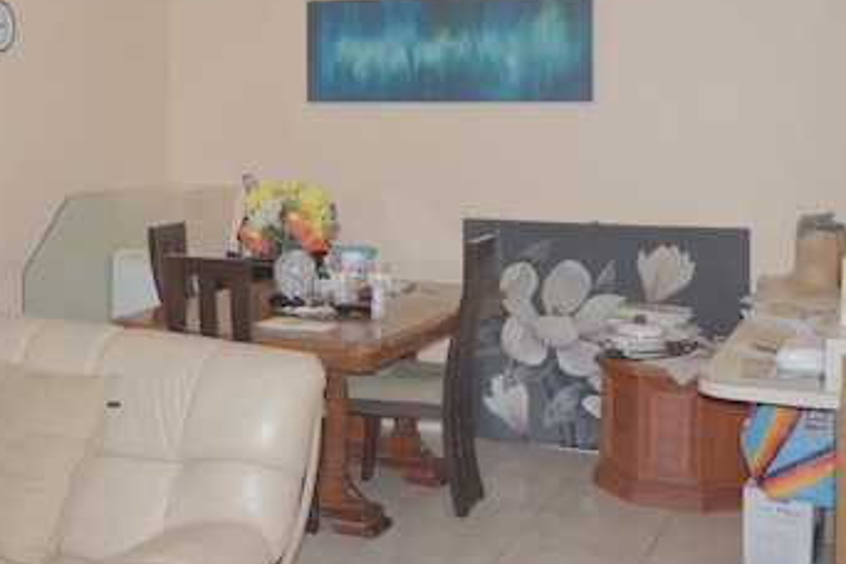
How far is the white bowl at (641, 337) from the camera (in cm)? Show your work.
Opposite edges: (607, 339), (668, 339)
Real span ~ 23.8 cm
Span in pixels = 668 - 607 = 61 px
Focal length ~ 1220 px
Distance = focal length * real span / span in pixels = 1220 * 23.8 / 61 = 476.0 cm
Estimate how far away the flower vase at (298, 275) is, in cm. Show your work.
Opposite edges: (295, 247), (295, 303)
Real span ~ 21.3 cm
Span in pixels = 303 - 247 = 56 px
Distance = focal length * real span / span in pixels = 1220 * 21.3 / 56 = 464.0 cm
